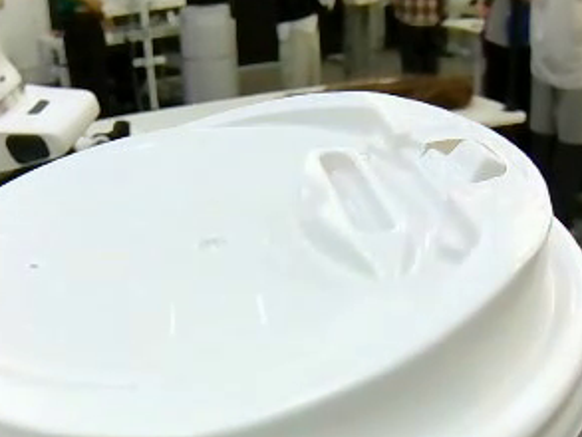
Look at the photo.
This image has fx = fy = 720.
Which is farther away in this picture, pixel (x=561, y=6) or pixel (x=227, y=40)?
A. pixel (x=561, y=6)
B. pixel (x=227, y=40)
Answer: B
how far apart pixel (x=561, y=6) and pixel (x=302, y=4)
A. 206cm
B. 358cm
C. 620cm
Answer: A
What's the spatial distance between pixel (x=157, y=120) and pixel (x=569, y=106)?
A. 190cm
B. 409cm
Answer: A
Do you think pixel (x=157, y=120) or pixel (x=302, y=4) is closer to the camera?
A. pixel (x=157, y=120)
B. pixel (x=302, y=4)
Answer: A
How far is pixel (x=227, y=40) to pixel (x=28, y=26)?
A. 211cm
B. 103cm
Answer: A
